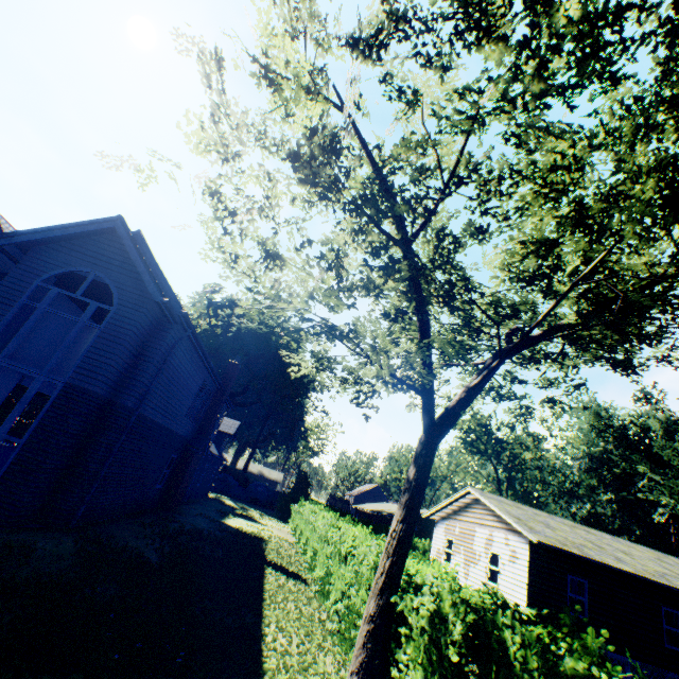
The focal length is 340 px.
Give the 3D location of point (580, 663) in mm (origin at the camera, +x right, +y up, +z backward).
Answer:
(2529, -3395, -3557)

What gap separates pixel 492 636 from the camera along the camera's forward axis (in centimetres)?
429

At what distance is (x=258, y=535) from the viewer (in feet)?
62.6

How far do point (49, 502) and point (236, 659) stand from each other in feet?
22.3

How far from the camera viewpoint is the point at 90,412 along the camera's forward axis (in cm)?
973

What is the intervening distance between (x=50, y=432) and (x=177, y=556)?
554cm

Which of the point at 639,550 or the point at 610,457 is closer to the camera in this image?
the point at 639,550

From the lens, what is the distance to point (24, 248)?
10.8 metres

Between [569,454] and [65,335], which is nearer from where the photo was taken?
[65,335]

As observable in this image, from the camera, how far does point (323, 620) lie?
974 centimetres

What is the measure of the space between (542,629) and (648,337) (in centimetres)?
704

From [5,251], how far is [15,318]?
2.08 meters

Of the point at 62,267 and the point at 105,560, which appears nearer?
the point at 105,560

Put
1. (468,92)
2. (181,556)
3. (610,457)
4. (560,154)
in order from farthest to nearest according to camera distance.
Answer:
(610,457), (181,556), (468,92), (560,154)

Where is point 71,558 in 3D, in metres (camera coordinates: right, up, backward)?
(-6.13, -5.01, -7.77)

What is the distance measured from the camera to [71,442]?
9.37 m

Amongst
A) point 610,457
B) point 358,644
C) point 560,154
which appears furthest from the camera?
point 610,457

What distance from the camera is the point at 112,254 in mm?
11219

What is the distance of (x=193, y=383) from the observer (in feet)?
52.5

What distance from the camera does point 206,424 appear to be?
19750mm

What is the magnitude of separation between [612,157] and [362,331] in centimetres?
632

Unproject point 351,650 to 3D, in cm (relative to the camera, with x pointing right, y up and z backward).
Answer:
(28, -725, -791)

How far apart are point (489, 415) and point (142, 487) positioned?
42.1 meters
